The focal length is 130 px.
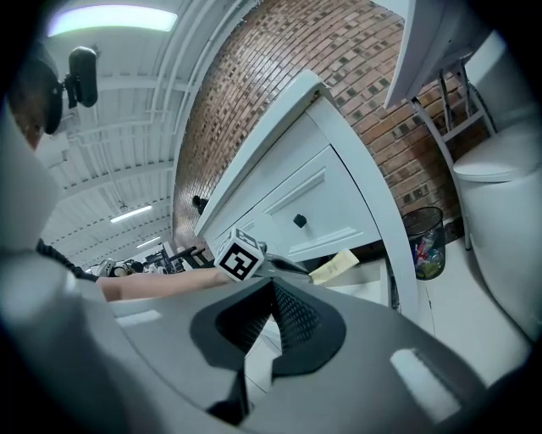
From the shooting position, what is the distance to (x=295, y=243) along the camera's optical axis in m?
0.359

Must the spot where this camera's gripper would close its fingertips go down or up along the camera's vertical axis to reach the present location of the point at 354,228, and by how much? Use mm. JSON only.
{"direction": "up", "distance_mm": 26}

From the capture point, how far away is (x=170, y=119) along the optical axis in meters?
1.510

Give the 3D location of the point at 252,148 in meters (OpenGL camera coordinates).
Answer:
(-0.049, 0.168, -0.297)

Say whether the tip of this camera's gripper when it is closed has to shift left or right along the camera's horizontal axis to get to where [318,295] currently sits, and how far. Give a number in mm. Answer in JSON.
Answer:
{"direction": "right", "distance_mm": 36}

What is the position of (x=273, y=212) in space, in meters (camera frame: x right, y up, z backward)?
(0.003, 0.010, -0.371)

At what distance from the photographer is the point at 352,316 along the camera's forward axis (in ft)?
0.149

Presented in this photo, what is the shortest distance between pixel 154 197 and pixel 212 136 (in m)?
3.409

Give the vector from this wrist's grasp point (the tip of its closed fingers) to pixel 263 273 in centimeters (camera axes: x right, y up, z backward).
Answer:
(-0.9, -5.5, -12.1)

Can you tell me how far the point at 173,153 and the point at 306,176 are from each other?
10.554 ft

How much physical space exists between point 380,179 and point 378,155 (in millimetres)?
502

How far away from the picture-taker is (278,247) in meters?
0.408

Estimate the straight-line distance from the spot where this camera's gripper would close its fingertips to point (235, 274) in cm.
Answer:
12.2

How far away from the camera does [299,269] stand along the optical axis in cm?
27.6

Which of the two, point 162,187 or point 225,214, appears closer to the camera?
point 225,214

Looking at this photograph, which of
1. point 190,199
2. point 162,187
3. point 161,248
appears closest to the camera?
point 190,199

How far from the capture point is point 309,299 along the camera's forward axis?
6.6 centimetres

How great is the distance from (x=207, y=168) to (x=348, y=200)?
1.619 m

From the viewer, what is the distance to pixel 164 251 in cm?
320.7

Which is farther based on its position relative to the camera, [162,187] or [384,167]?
[162,187]

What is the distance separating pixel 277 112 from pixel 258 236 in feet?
1.221

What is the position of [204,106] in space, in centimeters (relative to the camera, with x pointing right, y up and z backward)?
(-78.7, 127.4, -111.5)

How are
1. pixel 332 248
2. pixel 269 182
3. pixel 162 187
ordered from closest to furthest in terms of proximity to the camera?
pixel 332 248 < pixel 269 182 < pixel 162 187

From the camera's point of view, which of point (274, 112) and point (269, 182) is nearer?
point (274, 112)

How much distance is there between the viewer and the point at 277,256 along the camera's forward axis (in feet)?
0.999

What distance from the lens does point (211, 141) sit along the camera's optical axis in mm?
1218

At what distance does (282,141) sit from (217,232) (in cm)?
57.8
